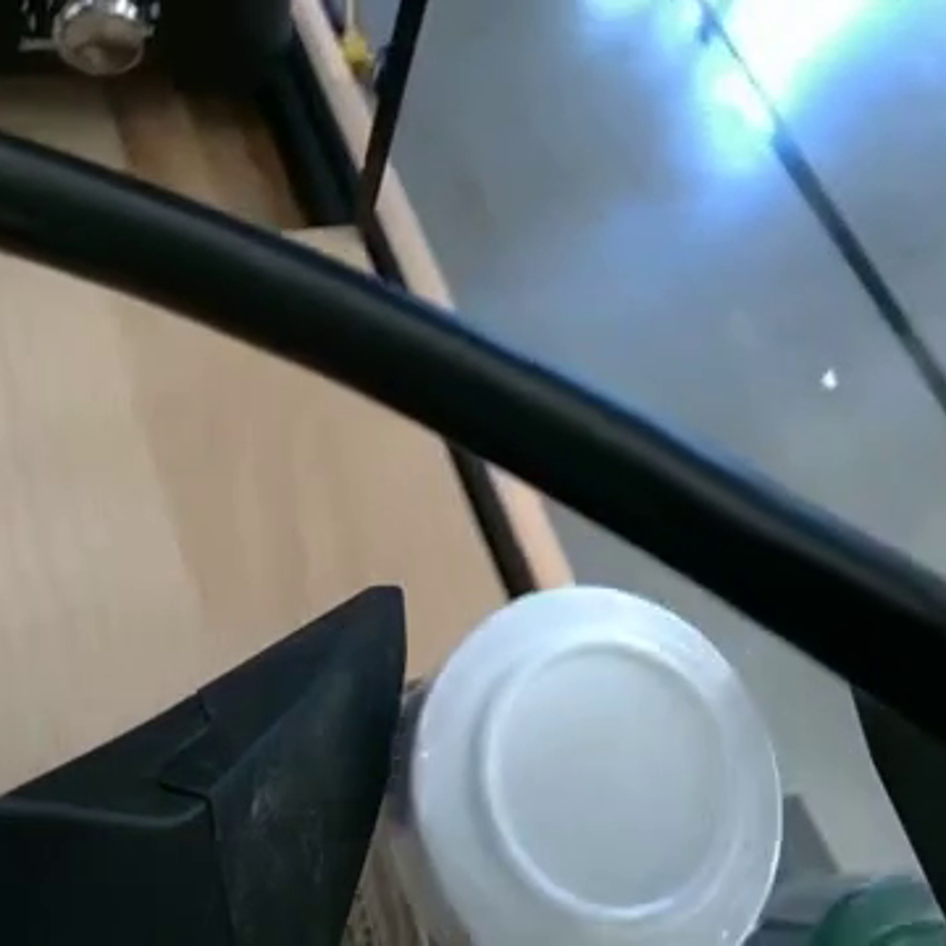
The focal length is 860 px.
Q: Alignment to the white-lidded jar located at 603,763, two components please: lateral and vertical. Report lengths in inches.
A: left by 0.2 inches and down by 0.0 inches
